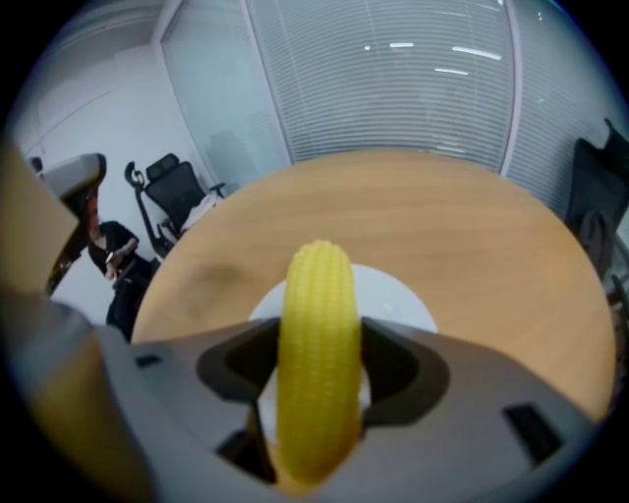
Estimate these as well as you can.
Q1. Compare the depth of the small white plate at x=398, y=294 and the yellow corn cob at x=314, y=355; which is closer to the camera?
(1) the small white plate
(2) the yellow corn cob
A1. 2

Q2. i need the depth for the spot at x=244, y=250
(1) 21 cm
(2) 11 cm
A2. 1

Q3. For this image, determine the depth of the spot at x=316, y=294.
(1) 14 cm
(2) 4 cm
(3) 9 cm
(4) 6 cm
A3. 3

